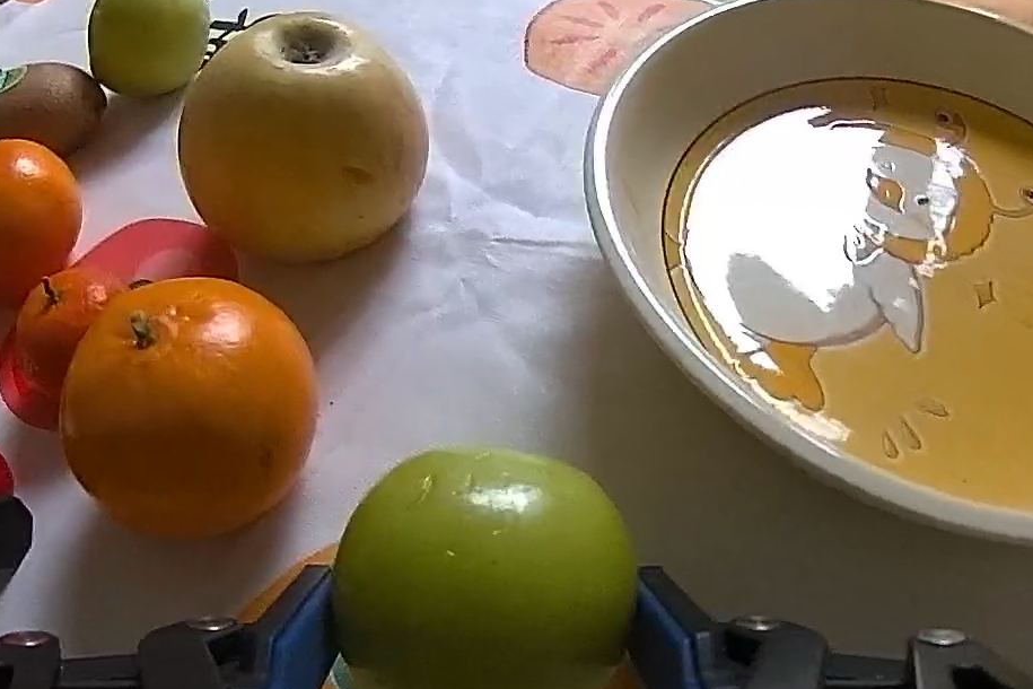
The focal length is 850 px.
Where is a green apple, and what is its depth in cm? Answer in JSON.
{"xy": [480, 569], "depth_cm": 11.4}
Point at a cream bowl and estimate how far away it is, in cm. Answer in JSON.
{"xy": [732, 54], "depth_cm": 23.6}
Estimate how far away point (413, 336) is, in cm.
21.6
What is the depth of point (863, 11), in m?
0.234
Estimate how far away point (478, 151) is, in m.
0.256
